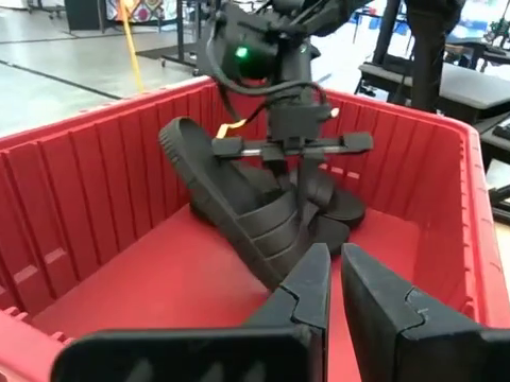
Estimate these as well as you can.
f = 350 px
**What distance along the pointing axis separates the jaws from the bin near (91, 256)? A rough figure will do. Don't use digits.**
Two hundred sixty-nine millimetres.

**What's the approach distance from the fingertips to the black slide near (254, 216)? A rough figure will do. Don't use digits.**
Two hundred twenty-three millimetres.

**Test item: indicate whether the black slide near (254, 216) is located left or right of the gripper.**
Left.

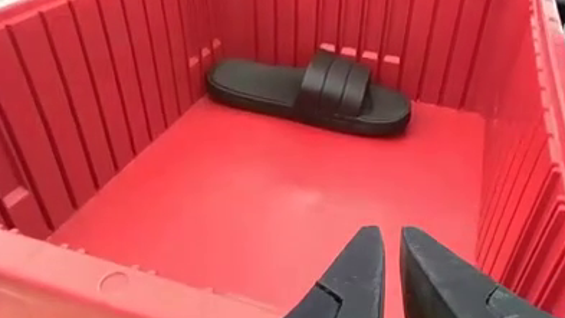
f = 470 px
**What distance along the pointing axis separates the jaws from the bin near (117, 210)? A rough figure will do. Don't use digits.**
Three hundred seventeen millimetres.

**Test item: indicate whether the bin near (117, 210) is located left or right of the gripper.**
Left.

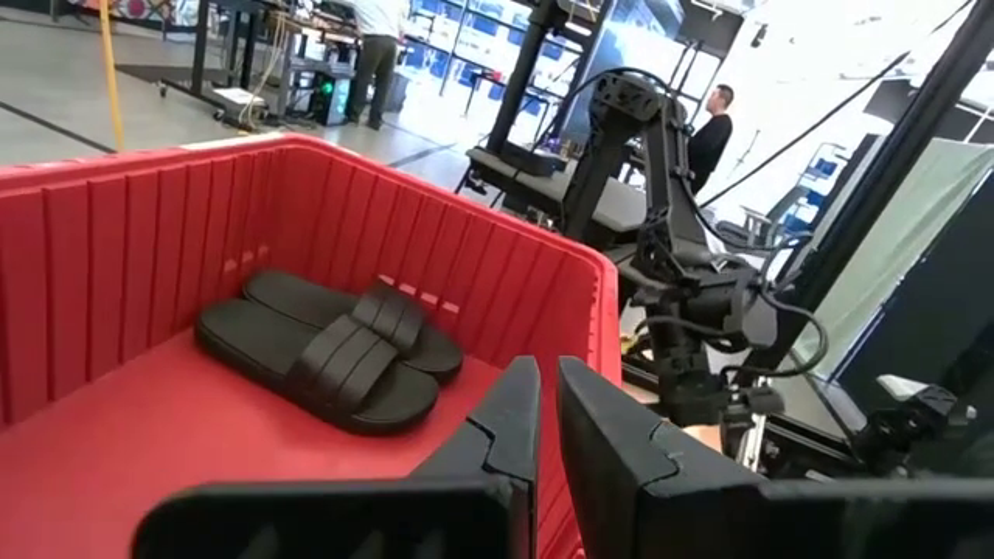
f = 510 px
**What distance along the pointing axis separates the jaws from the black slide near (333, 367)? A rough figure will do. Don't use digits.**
Three hundred forty-five millimetres.

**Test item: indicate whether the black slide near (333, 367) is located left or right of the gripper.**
Left.

